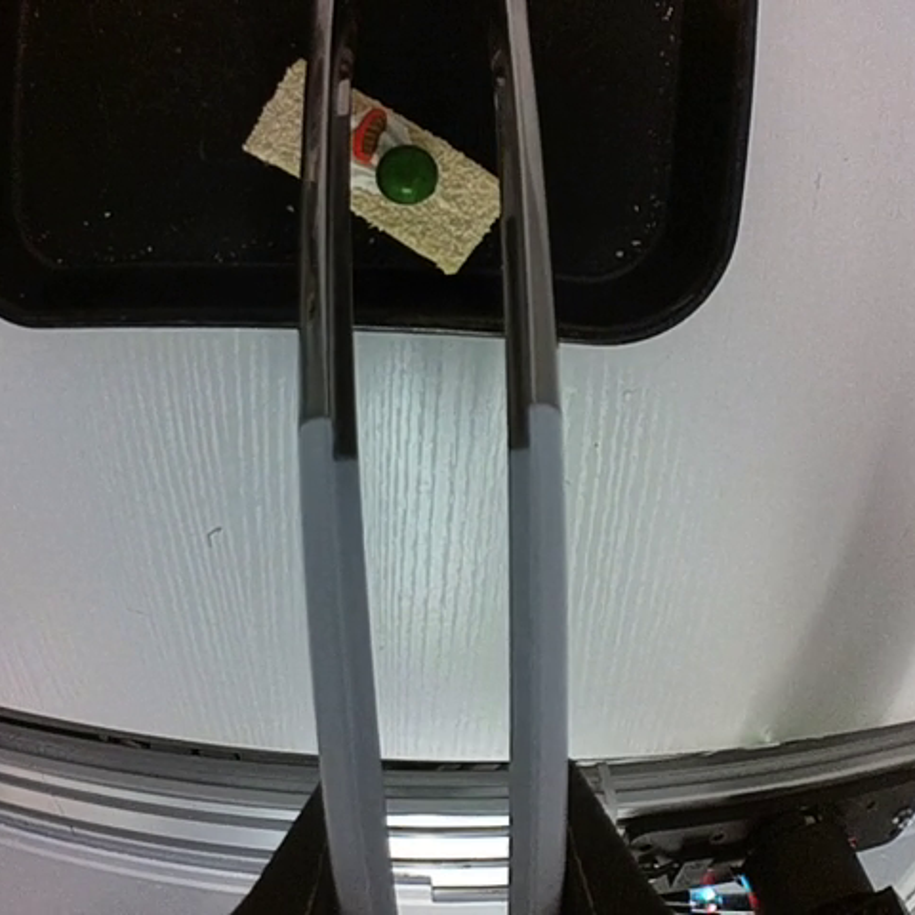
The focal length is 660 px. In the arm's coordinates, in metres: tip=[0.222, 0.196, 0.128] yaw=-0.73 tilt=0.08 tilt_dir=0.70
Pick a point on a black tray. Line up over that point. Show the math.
Black tray: pixel (103, 195)
Spot straight below the gripper: (446, 466)
Error right in the picture ≈ -0.107 m
Error up in the picture ≈ 0.097 m
Picture right, in the arm's axes = (cos(yaw), sin(yaw)) = (cos(-0.73), sin(-0.73)) = (0.745, -0.667)
Picture up, in the arm's axes = (-sin(yaw), cos(yaw)) = (0.667, 0.745)
Move = error right * picture right + error up * picture up = -0.107 * (0.745, -0.667) + 0.097 * (0.667, 0.745) = (-0.015, 0.144) m
Goal = tip + move = (0.222, 0.196) + (-0.015, 0.144) = (0.207, 0.340) m
Distance to move = sqrt((-0.015)^2 + 0.144^2) = 0.145 m
Lined up before the move (within 0.02 m)? 0.145 >= 0.02, so no
